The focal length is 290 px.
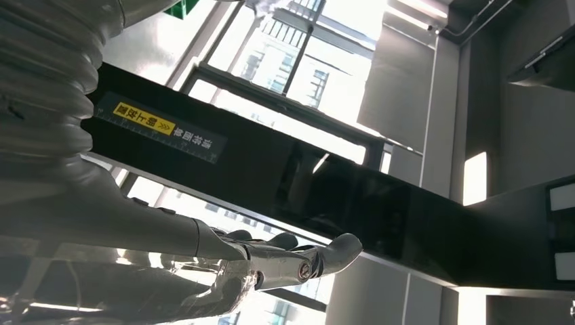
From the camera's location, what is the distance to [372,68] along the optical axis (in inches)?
138.61

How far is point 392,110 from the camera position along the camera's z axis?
11.166 feet

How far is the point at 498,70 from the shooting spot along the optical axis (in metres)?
3.576

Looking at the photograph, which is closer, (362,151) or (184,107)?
(184,107)

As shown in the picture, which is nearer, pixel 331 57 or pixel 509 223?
pixel 509 223

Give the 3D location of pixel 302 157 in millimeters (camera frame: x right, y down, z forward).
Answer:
(26, -14, 477)

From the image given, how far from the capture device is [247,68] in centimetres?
314.3

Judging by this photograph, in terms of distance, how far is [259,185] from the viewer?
0.445m

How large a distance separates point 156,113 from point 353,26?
375.5 cm

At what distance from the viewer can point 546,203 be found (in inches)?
15.87

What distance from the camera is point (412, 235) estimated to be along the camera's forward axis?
1.599 feet

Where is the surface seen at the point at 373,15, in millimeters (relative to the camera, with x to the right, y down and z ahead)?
(1129, -1959, 3763)

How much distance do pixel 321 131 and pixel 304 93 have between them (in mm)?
491

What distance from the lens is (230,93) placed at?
9.700ft

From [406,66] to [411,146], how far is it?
1.086m

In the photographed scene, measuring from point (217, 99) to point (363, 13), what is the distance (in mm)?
2268

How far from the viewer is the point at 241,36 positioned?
10.631ft

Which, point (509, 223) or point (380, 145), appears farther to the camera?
point (380, 145)

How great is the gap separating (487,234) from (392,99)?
3236 millimetres

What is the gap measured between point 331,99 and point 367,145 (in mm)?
643

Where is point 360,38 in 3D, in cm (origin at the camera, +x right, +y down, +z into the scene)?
(91.3, -158.2, 361.4)
